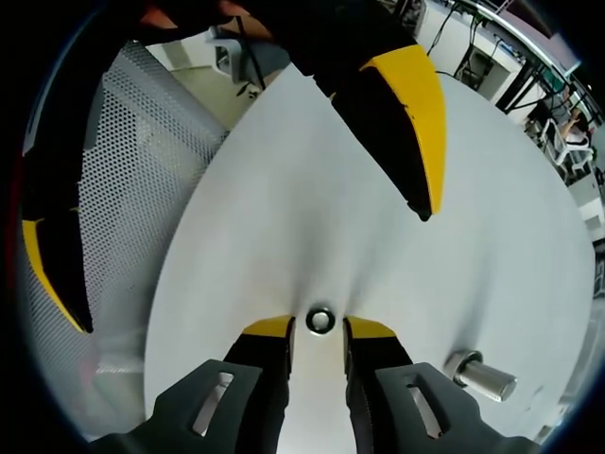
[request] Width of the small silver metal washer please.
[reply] I'd estimate 1.9 centimetres.
